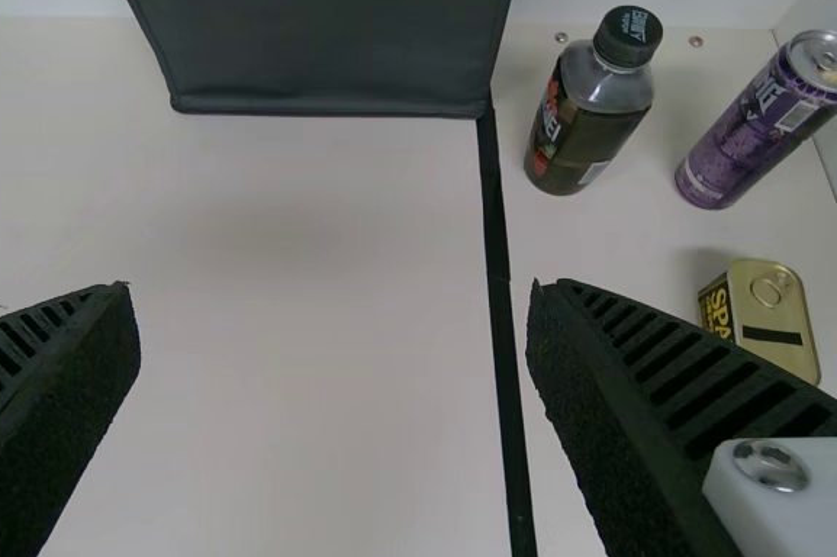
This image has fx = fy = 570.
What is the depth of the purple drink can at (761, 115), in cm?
41.7
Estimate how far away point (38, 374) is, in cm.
8.2
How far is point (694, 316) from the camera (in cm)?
46.6
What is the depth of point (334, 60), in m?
0.486
